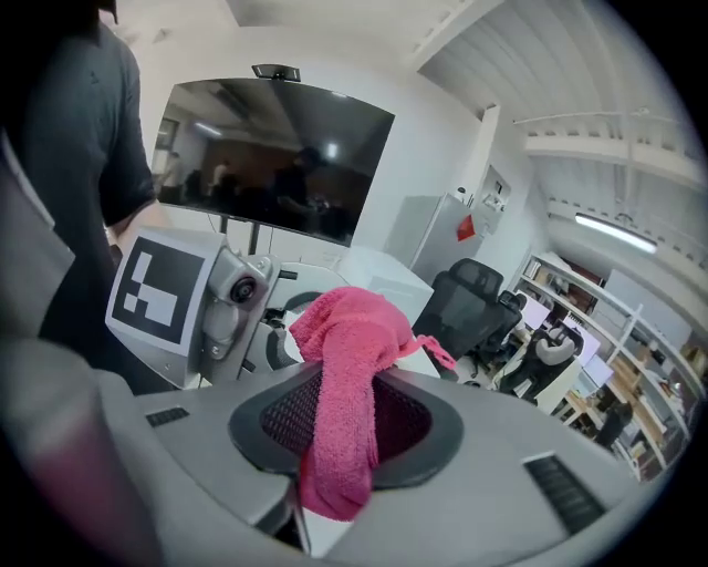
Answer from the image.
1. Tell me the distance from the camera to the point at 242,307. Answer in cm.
I'd say 9.9 centimetres.
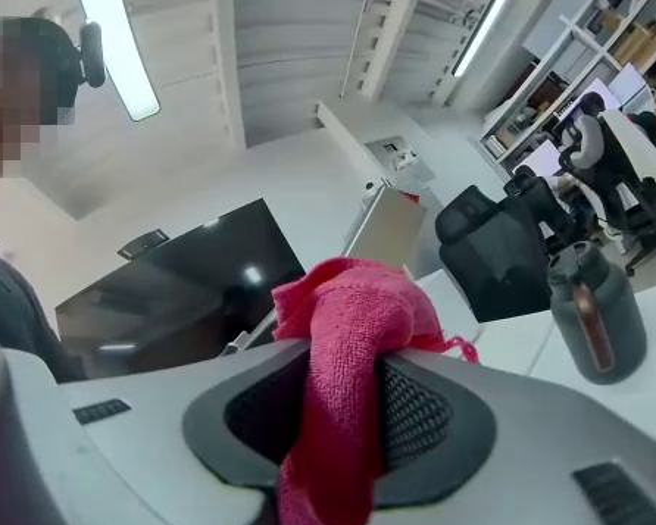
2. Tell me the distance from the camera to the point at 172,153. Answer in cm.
I'd say 170.6 centimetres.
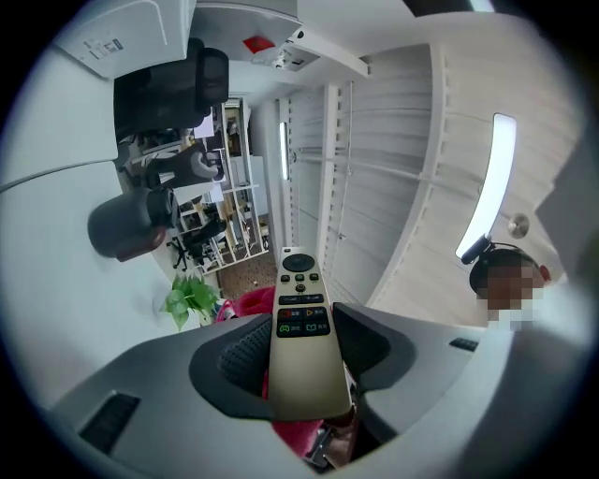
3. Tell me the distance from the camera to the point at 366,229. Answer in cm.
I'd say 221.1 centimetres.
